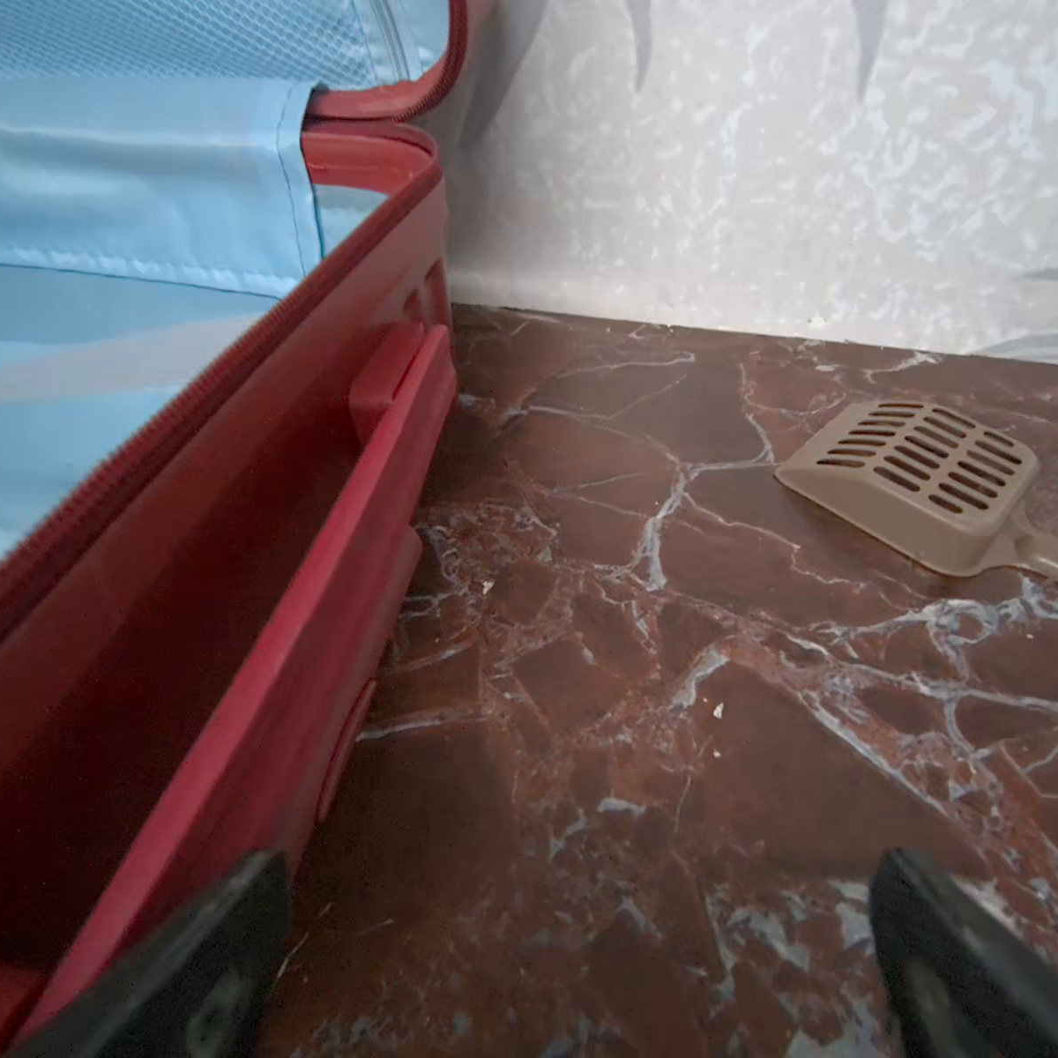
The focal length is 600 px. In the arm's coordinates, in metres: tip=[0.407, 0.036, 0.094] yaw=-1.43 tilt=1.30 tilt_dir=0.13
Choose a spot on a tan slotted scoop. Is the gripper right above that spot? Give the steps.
Tan slotted scoop: at (915, 472)
Where the gripper would land: (573, 1008)
Error right in the image ~ 0.153 m
Error up in the image ~ 0.181 m
Image right, in the arm's axes = (cos(yaw), sin(yaw)) = (cos(-1.43), sin(-1.43)) = (0.140, -0.990)
Image up, in the arm's axes = (-sin(yaw), cos(yaw)) = (0.990, 0.140)
Move = error right * image right + error up * image up = 0.153 * (0.140, -0.990) + 0.181 * (0.990, 0.140) = (0.201, -0.126) m
New position = tip + move = (0.407, 0.036) + (0.201, -0.126) = (0.608, -0.090) m
Length of the move = sqrt(0.201**2 + (-0.126)**2) = 0.237 m
Lined up (within 0.02 m)? 0.237 >= 0.02, so no
